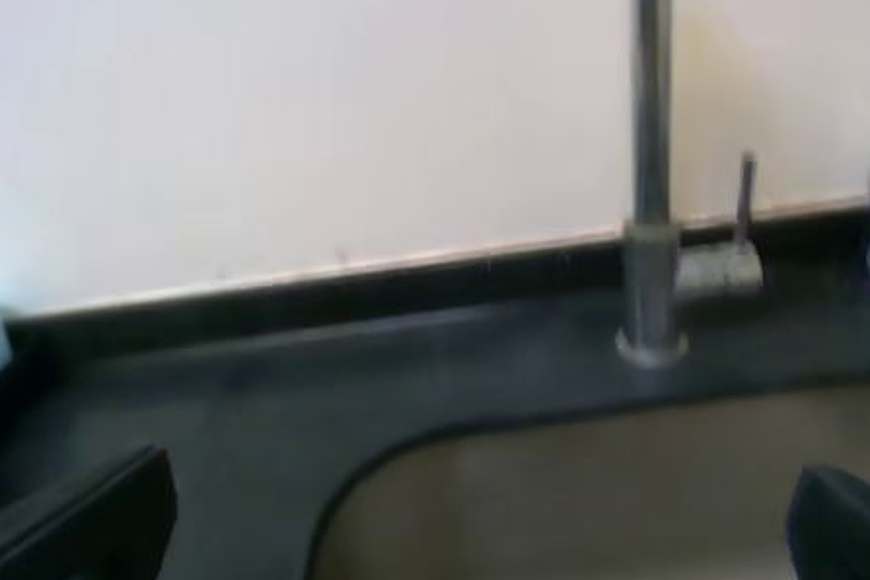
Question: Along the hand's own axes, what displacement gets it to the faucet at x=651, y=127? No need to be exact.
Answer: It's 9cm right, 3cm down and 31cm forward in the gripper's frame.

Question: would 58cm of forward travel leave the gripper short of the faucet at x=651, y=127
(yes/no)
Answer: No

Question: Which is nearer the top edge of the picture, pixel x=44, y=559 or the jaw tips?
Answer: The jaw tips are closer to the top edge than pixel x=44, y=559.

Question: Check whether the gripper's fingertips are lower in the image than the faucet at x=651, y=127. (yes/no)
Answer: Yes.

